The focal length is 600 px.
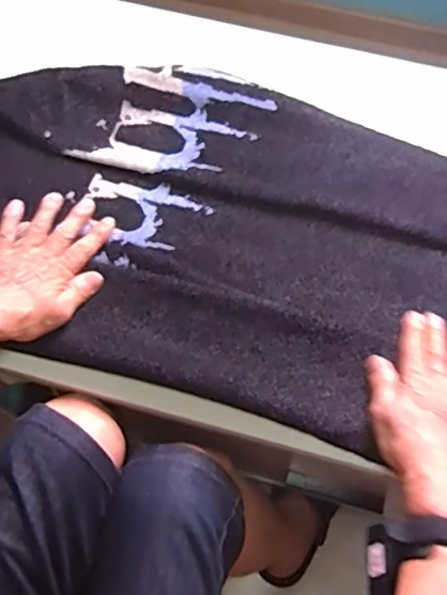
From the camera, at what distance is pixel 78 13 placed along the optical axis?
0.785m

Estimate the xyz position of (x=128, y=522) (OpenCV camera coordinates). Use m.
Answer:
(-0.084, 0.201, 0.530)

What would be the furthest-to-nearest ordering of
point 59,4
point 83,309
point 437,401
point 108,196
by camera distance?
1. point 59,4
2. point 108,196
3. point 83,309
4. point 437,401

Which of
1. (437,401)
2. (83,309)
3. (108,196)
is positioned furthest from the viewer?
(108,196)

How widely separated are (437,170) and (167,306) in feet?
1.086

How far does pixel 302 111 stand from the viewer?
2.225 ft

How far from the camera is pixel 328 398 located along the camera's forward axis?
1.810ft

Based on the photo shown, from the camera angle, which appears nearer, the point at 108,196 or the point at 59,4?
the point at 108,196

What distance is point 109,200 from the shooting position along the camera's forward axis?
2.136 feet

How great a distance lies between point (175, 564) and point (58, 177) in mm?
415

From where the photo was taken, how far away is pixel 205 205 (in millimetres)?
650

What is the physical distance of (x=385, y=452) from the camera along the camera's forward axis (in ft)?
1.677

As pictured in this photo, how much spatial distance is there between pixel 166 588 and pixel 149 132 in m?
0.466

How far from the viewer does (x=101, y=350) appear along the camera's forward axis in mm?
568

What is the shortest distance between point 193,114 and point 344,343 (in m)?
0.313

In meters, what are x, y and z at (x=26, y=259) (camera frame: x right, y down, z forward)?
(-0.190, -0.037, 0.586)

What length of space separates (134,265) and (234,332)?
125 mm

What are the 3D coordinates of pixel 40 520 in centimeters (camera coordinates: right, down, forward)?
(-15.7, 19.2, 51.3)

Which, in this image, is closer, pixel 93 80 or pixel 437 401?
pixel 437 401

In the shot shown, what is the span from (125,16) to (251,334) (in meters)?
0.476

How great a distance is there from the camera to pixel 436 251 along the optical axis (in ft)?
2.044

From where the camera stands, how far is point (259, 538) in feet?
2.095

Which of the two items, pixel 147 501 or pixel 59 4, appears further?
pixel 59 4
